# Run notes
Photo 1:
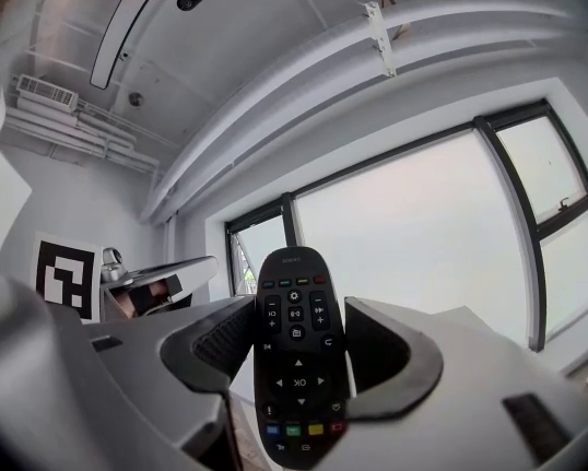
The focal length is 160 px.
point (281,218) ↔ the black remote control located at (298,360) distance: 1.5m.
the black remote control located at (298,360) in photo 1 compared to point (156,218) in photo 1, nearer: The black remote control located at (298,360) in photo 1.
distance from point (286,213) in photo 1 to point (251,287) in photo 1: 1.0m.
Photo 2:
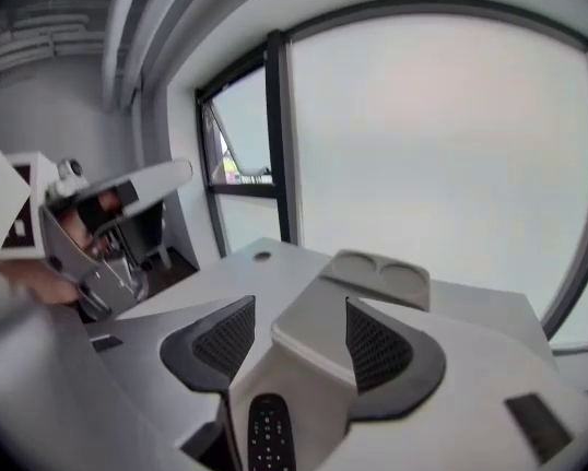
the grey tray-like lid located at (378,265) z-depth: 0.3m.
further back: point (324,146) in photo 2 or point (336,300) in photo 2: Point (324,146) in photo 2.
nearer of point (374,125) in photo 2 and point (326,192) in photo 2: Point (374,125) in photo 2.
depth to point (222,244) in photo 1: 1.8m.
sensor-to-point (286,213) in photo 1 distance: 1.4m.
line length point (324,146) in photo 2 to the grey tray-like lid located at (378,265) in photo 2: 0.6m.
